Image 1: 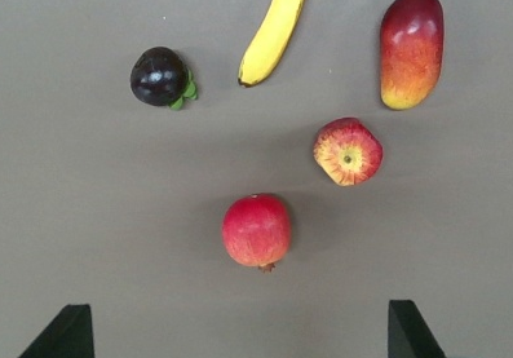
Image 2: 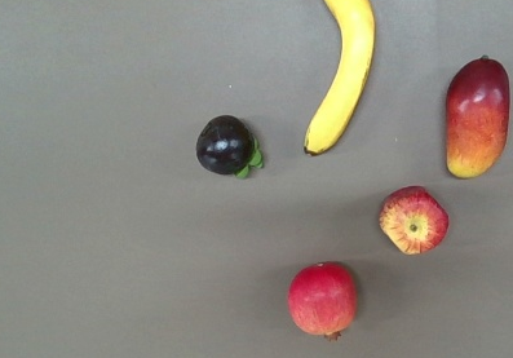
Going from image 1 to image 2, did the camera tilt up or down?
Up.
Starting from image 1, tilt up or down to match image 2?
Up.
